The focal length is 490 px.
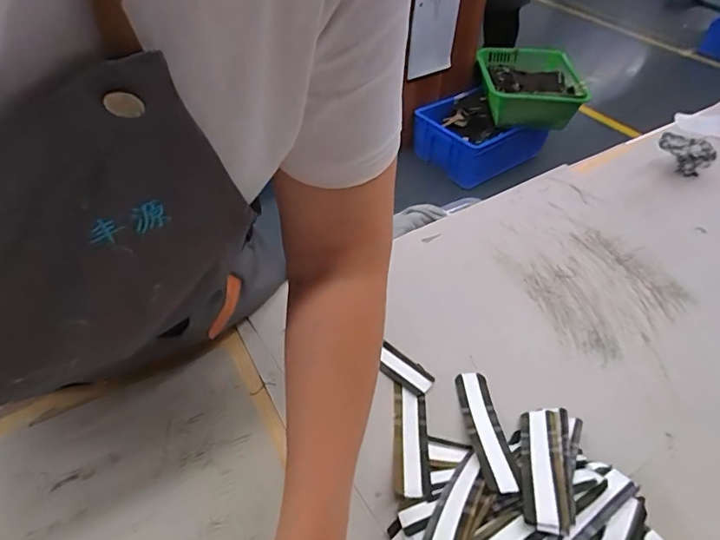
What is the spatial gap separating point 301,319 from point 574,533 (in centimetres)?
25.6

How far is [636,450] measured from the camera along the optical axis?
46.7 centimetres

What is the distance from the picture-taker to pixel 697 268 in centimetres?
65.1

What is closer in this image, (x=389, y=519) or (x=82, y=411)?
(x=389, y=519)

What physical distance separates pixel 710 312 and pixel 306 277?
52.0 centimetres

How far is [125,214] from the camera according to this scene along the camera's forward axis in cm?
23.6

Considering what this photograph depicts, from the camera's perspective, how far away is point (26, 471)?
1.394 ft

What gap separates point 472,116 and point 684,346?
1.46m

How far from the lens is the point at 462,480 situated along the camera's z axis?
412 mm

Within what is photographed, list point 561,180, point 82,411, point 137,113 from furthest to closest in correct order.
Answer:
point 561,180, point 82,411, point 137,113

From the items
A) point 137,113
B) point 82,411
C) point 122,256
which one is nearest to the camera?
point 137,113

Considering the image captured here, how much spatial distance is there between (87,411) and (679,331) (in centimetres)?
63.6

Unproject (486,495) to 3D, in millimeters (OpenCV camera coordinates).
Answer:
(102, 182, 399)

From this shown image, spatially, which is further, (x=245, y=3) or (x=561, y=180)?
(x=561, y=180)

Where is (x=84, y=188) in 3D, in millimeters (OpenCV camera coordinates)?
(-119, -35, 214)

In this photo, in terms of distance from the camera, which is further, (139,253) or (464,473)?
(464,473)

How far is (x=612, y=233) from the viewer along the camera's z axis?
26.81 inches

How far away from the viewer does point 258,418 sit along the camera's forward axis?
473 millimetres

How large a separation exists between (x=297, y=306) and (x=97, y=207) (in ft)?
0.52

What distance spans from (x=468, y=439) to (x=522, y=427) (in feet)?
0.18

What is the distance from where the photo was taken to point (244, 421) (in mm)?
470

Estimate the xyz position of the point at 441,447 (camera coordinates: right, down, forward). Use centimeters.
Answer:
(7.5, 16.4, 45.6)

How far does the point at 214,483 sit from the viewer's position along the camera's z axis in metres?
0.43
